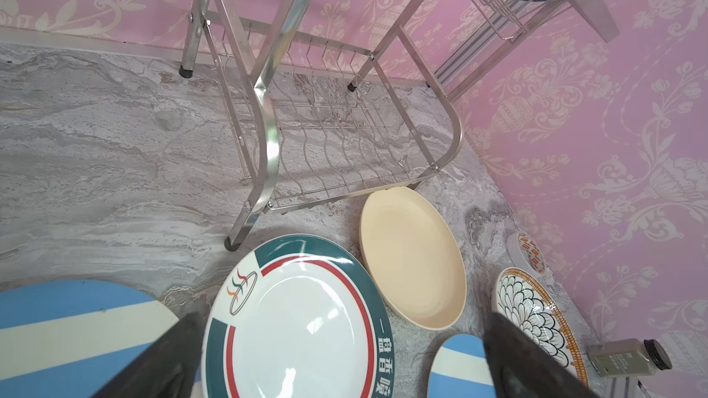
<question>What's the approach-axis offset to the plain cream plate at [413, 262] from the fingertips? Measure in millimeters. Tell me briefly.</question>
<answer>274 mm or so.</answer>
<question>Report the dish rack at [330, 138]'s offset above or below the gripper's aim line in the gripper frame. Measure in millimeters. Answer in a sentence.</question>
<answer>The up/down move of the end effector in its own frame that lines it up with the dish rack at [330, 138] is 97 mm down.</answer>
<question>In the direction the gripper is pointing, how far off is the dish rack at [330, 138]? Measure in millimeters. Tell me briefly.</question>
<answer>393 mm ahead.</answer>
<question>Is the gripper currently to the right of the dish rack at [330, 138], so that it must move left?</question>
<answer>yes</answer>
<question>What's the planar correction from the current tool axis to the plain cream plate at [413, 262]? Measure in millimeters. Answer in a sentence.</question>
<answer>Move the gripper 113 mm right and 241 mm down.</answer>
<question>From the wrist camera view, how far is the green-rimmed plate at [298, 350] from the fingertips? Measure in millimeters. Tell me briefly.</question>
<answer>Around 239 mm to the green-rimmed plate at [298, 350].</answer>
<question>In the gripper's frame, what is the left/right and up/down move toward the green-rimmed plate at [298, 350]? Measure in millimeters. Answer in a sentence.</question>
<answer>Shift 42 mm left and 201 mm down.</answer>
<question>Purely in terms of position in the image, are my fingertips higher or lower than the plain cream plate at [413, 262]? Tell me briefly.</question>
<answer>In the image, the fingertips appear lower than the plain cream plate at [413, 262].</answer>
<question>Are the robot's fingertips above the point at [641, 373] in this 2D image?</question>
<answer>Yes.</answer>
